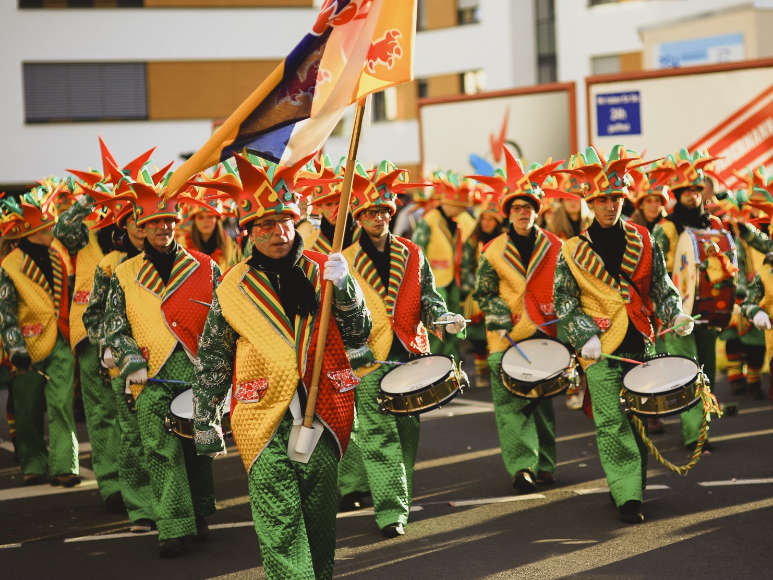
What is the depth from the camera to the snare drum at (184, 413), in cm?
680.9
